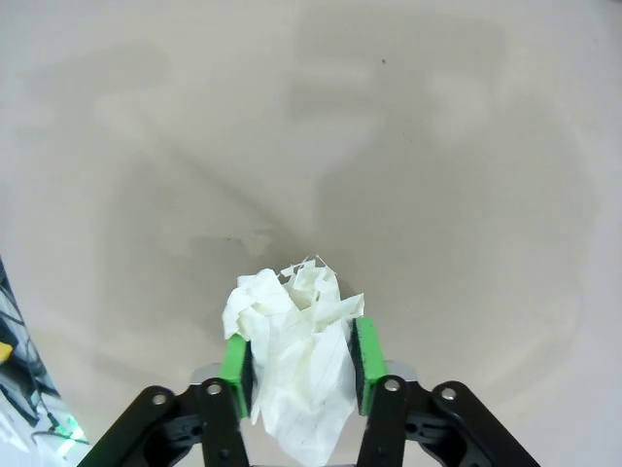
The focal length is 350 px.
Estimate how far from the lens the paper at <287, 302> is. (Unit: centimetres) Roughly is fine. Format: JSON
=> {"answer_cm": 13}
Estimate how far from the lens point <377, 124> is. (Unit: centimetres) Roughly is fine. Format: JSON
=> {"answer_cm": 13}
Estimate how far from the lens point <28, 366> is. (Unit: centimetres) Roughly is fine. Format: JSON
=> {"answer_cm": 48}
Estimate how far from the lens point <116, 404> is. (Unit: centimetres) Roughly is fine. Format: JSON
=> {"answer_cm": 23}
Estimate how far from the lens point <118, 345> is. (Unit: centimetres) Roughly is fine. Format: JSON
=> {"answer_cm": 20}
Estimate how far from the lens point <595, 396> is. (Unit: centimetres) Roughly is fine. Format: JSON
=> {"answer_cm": 16}
